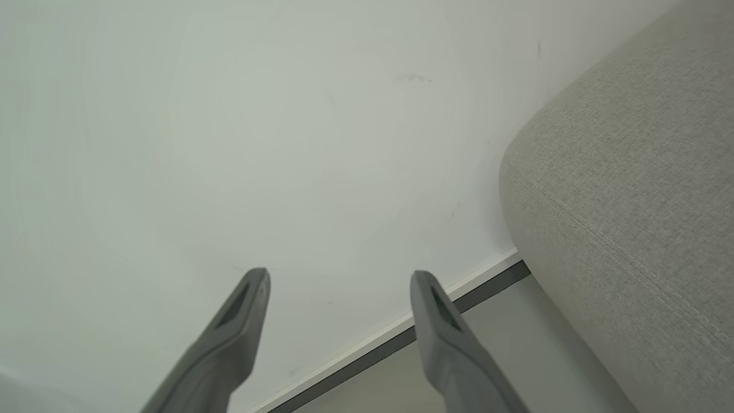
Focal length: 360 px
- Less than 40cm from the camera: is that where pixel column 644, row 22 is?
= No
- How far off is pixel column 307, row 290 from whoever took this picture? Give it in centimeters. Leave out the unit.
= 66.6
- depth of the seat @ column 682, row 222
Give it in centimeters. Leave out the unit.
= 22.2
